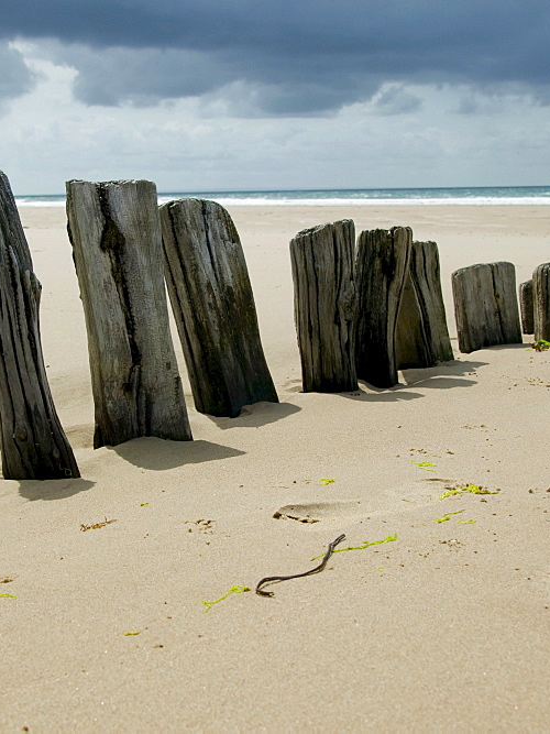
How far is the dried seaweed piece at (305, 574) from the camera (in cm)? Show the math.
Edges: (255, 589), (345, 538)
Real size ~ 31.1 cm
Apparent size = sqrt((345 - 255)**2 + (589 - 538)**2) = 103 px
Focal length ~ 880 px
Distance = focal length * real size / apparent size = 880 * 31.1 / 103 = 265.7 cm
